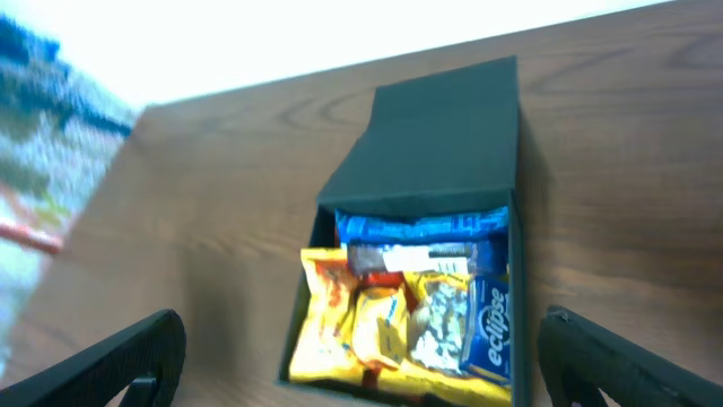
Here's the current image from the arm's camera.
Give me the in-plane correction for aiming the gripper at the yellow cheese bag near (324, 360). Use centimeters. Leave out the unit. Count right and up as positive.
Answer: -3.0, -18.6
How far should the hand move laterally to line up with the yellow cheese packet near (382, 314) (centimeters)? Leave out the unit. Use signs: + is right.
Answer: 1.9
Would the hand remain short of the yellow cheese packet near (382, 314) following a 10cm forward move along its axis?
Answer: yes
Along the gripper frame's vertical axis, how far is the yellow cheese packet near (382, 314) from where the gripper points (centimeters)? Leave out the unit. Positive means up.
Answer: -14.1
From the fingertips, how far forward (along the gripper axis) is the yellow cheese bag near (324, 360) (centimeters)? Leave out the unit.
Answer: 16.1
